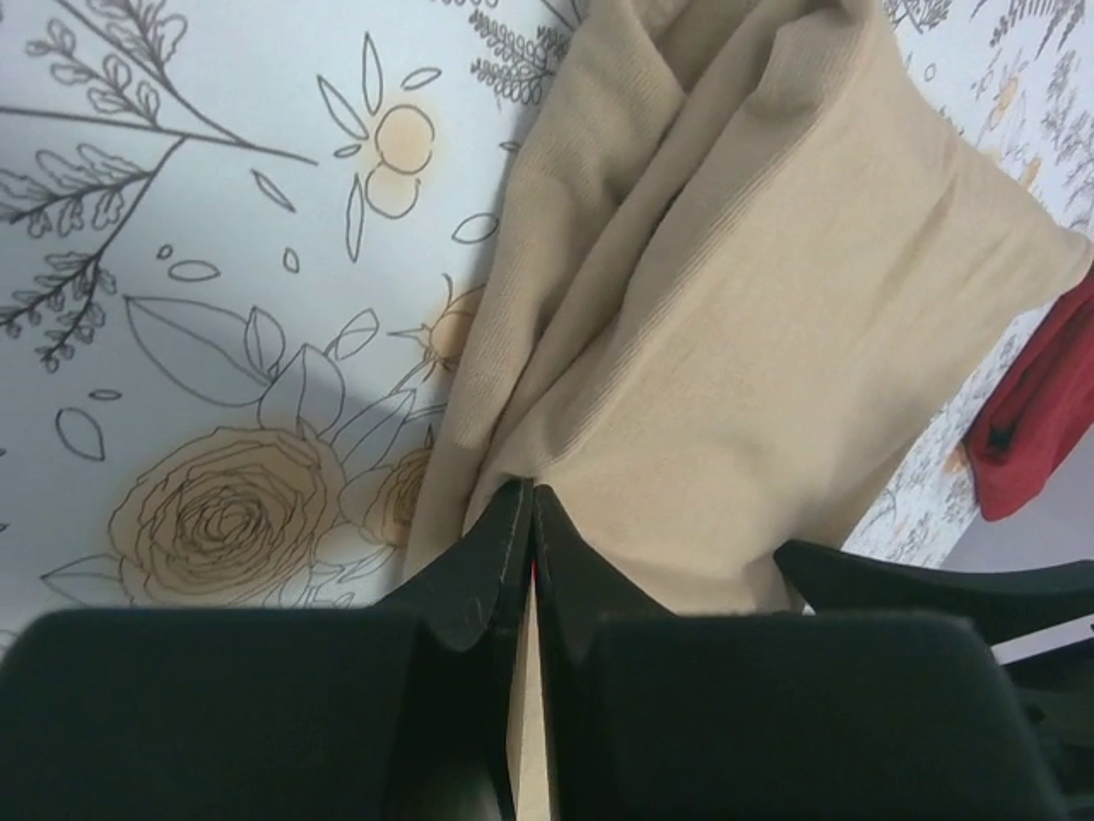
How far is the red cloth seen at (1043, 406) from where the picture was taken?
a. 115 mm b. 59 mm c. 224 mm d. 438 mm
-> d.
